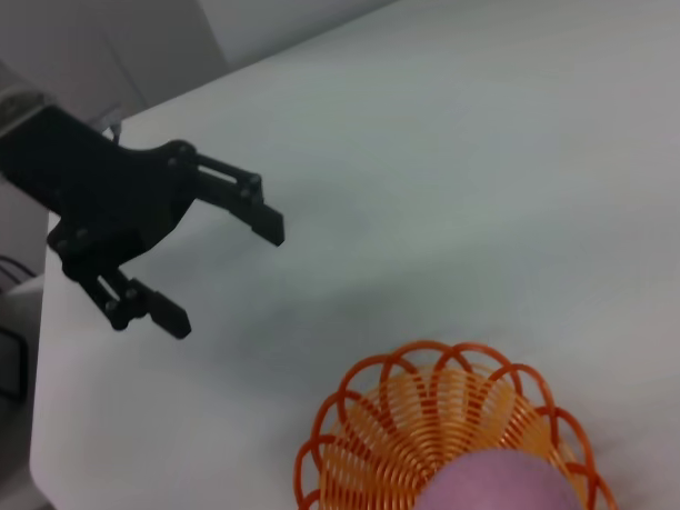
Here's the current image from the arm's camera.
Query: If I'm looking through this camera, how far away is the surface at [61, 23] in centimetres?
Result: 98.0 centimeters
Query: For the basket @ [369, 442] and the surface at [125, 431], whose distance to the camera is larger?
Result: The surface at [125, 431]
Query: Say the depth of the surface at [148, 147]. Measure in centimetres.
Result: 63.0 centimeters
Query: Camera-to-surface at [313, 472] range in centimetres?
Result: 33.9 centimeters
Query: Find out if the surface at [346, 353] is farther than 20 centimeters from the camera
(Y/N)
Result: Y
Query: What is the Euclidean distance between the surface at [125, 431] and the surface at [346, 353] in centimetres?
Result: 13.6 centimeters
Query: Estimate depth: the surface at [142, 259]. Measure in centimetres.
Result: 50.7 centimeters
